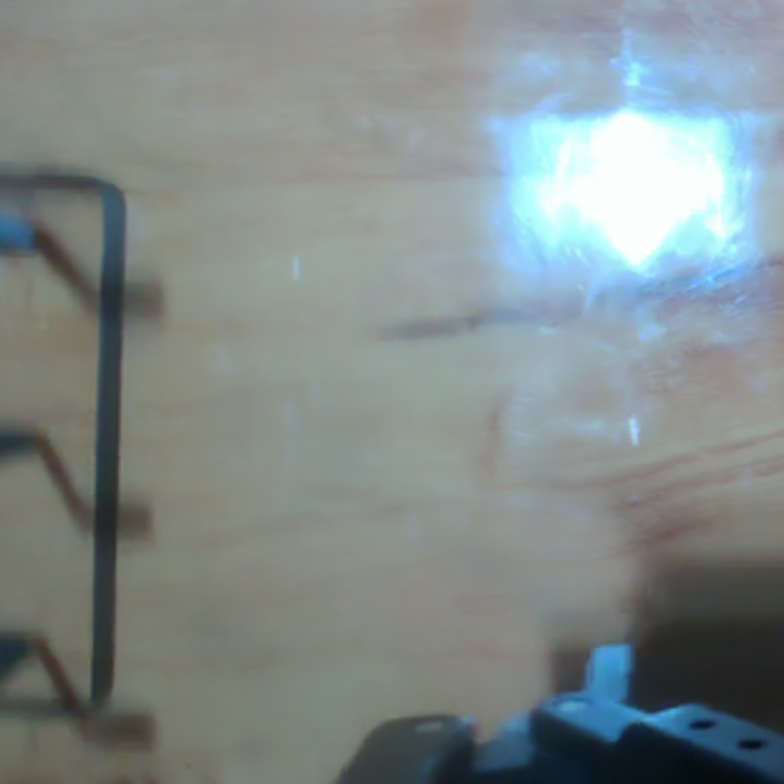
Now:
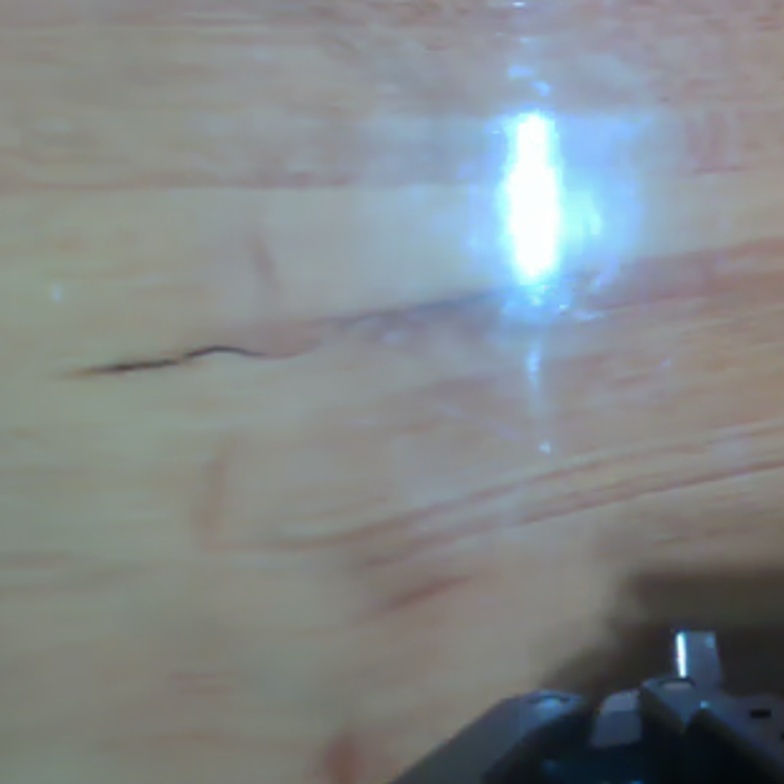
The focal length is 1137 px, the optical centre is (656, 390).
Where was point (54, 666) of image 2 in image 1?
[350, 592]
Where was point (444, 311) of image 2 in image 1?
[691, 287]
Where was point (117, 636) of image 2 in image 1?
[404, 567]
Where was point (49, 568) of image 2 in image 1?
[347, 506]
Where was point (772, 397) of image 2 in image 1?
out of view
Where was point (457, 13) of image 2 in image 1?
[708, 20]
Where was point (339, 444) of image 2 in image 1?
[596, 404]
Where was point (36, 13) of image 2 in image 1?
[345, 22]
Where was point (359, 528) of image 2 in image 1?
[612, 478]
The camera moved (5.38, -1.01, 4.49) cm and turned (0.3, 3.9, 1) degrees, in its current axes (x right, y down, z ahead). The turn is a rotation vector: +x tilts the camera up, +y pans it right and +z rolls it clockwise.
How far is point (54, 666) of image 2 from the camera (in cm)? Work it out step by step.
Same point in image 1: (350, 592)
Lens distortion: small
With the camera's turn undone = (350, 592) rotated by (-0.3, -3.9, -1) degrees = (269, 609)
Shift in x = 269 − 54 = 215 px
Pixels from centre = 269 − 656 = -387 px
Depth = (focal length × move right − pixels from centre × move ahead) / shift = (1137 × 5.38 − (-387) × 4.49) / 215 = (6117.06 − (-1737.63)) / 215 = 7854.69 / 215 = 36.5 cm
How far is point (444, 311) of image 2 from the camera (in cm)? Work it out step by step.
Same point in image 1: (691, 287)
Lens distortion: small
With the camera's turn undone = (691, 287) rotated by (-0.3, -3.9, -1) degrees = (612, 293)
Shift in x = 612 − 444 = 168 px
Pixels from centre = 612 − 656 = -44 px
Depth = (focal length × move right − pixels from centre × move ahead) / shift = (1137 × 5.38 − (-44) × 4.49) / 168 = (6117.06 − (-197.56)) / 168 = 6314.62 / 168 = 37.6 cm
